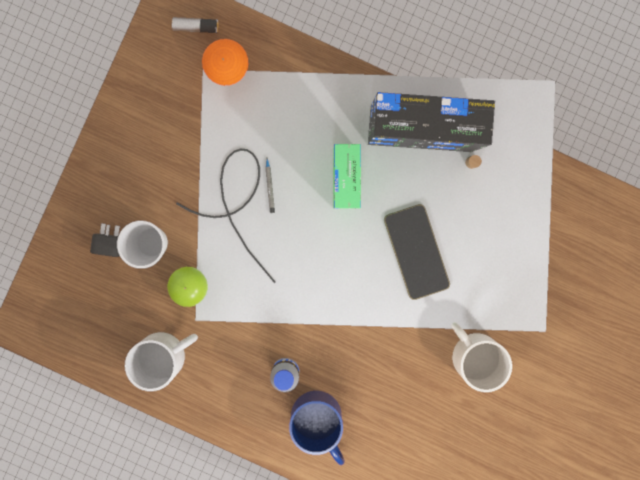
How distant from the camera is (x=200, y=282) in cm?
171.8

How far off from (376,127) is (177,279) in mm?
403

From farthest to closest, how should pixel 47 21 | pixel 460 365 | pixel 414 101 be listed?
pixel 47 21
pixel 460 365
pixel 414 101

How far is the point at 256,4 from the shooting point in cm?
239.9

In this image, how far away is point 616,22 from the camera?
94.50 inches

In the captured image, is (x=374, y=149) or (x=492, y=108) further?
(x=374, y=149)

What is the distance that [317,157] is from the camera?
1.762 meters

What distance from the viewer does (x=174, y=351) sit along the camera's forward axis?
5.505ft

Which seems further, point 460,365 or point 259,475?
point 259,475

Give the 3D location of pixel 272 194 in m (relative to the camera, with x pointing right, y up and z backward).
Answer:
(-0.075, 0.071, -1.756)

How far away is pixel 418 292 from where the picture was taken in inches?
69.27

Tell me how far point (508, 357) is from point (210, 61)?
632 millimetres

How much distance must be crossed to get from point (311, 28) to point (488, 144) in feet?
3.094

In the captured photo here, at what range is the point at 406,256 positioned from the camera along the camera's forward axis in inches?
69.21

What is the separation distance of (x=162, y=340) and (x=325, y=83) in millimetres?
473

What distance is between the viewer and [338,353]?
177.1cm

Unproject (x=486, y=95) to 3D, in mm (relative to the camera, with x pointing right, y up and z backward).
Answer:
(262, 227, -1759)
